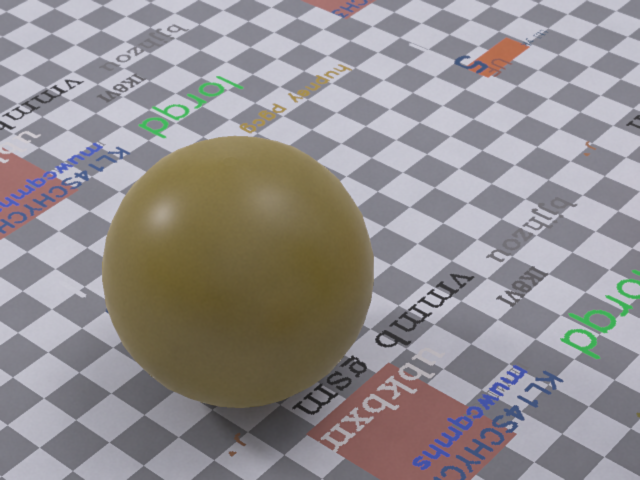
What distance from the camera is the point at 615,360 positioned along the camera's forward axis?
42.2cm

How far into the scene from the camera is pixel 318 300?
1.219 feet

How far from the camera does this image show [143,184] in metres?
0.385

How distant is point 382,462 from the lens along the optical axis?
395 mm

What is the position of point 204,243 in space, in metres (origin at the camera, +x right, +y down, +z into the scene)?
(-0.028, 0.001, 0.366)

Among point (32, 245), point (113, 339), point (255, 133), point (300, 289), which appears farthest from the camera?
point (255, 133)

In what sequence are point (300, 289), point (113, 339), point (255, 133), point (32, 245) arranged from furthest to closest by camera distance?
1. point (255, 133)
2. point (32, 245)
3. point (113, 339)
4. point (300, 289)

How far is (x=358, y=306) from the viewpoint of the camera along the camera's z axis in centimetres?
38.5

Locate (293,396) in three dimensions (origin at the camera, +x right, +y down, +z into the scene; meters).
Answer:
(-0.007, 0.043, 0.414)

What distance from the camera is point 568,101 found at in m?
0.524

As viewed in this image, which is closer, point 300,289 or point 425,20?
point 300,289

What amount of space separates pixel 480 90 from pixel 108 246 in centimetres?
19.0

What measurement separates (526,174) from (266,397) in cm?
14.7

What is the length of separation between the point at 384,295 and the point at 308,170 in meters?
0.075

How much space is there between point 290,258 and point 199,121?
16.3 centimetres

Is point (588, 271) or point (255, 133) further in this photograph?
point (255, 133)

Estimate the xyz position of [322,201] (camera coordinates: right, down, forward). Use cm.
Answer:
(0.1, -1.0, 37.8)

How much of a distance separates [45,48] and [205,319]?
22.6cm

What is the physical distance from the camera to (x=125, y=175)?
0.496 metres

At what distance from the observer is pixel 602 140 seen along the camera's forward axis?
50.5 centimetres

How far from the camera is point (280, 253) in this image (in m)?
0.367

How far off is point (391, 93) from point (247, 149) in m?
0.157
